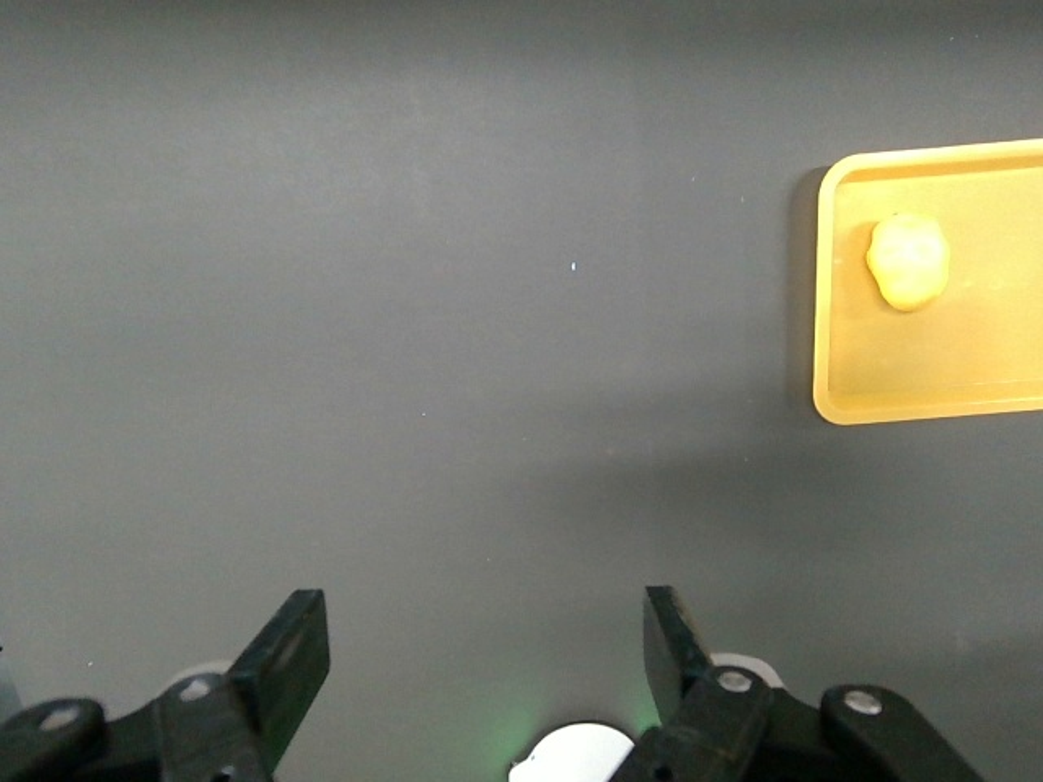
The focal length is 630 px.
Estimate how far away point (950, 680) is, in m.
0.75
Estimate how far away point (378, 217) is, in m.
0.63
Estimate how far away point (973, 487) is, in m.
0.69
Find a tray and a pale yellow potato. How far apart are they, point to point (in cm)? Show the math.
Tray: at (965, 354), depth ≈ 65.3 cm
Pale yellow potato: at (906, 256), depth ≈ 58.4 cm
Gap across the image ≈ 13.5 cm
Depth gap = 65.3 - 58.4 = 6.9 cm
Total distance = √(gap across the image² + depth gap²) = √(13.5² + 6.9²) = 15.2 cm
